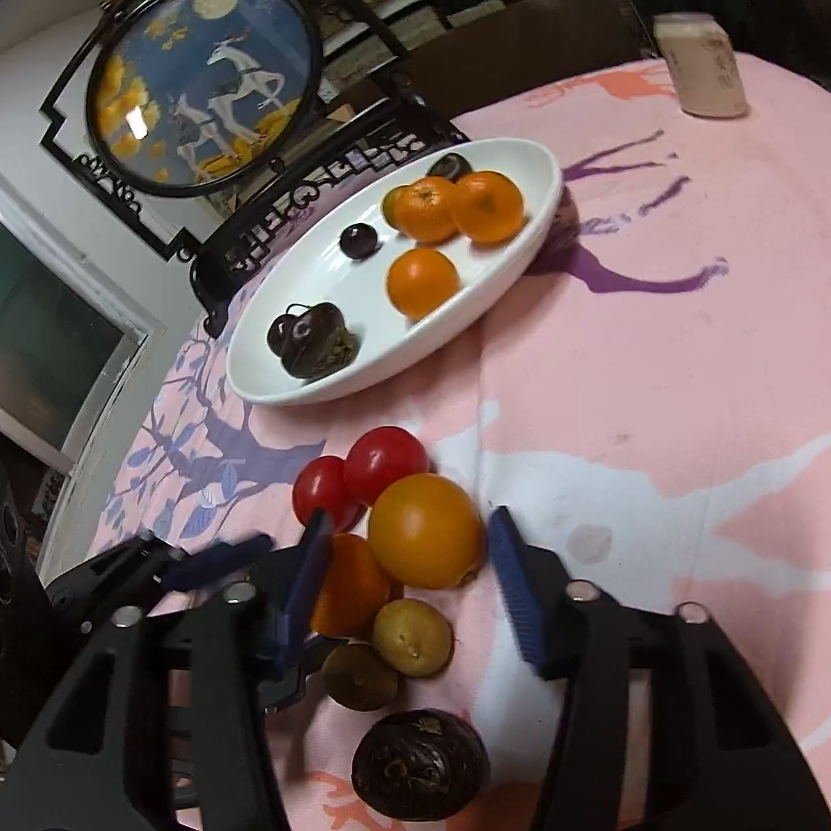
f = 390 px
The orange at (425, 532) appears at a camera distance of 11 cm.
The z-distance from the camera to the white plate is 32 cm.
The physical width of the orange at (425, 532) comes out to 4 cm.
